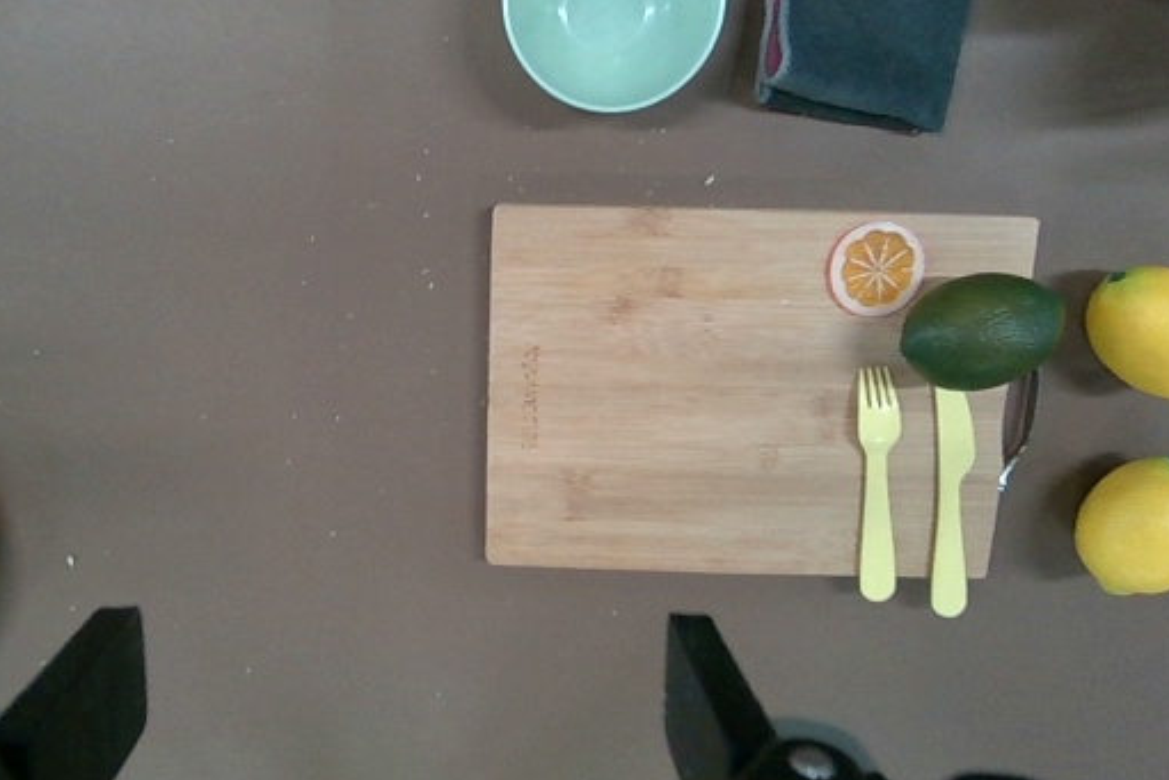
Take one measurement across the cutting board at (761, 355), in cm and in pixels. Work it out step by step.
True size ≈ 23.7 cm
Edge pixels: (757, 573), (765, 212)
Size in pixels = √((765 − 757)² + (573 − 212)²) = 361 px
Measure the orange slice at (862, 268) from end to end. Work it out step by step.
True size ≈ 5.6 cm
Edge pixels: (829, 268), (923, 268)
Size in pixels = 923 − 829 = 94 px
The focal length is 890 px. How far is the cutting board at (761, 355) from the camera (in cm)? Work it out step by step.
Depth = focal length × true size ÷ size in pixels = 890 × 23.7 ÷ 361 = 58.4 cm
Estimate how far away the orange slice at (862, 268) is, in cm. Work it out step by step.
Depth = focal length × true size ÷ size in pixels = 890 × 5.6 ÷ 94 = 53.0 cm
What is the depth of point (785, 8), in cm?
49.5
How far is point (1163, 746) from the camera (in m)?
0.60
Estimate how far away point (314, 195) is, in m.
0.56
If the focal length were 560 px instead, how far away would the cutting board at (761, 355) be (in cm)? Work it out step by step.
Depth = focal length × true size ÷ size in pixels = 560 × 23.7 ÷ 361 = 36.8 cm
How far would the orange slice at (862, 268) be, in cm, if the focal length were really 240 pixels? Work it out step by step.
Depth = focal length × true size ÷ size in pixels = 240 × 5.6 ÷ 94 = 14.3 cm
